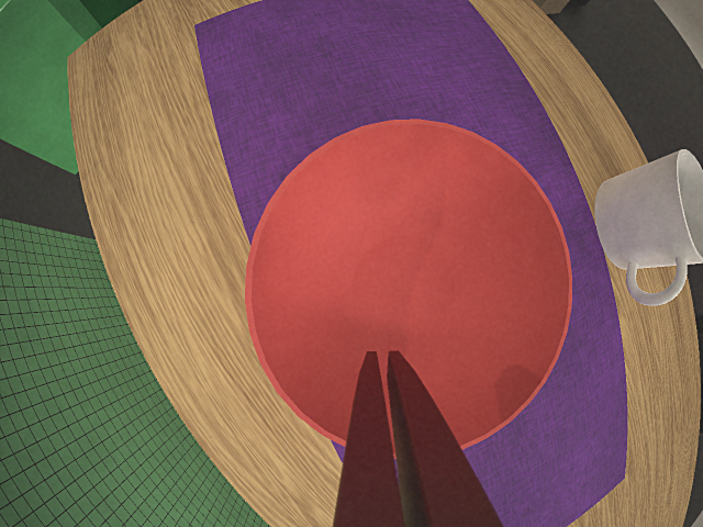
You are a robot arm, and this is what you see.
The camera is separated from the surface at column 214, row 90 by 19.7 cm.
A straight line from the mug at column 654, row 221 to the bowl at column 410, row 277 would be 19.3 cm long.
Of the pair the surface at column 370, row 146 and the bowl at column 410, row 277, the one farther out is the bowl at column 410, row 277.
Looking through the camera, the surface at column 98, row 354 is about 43.7 cm away.
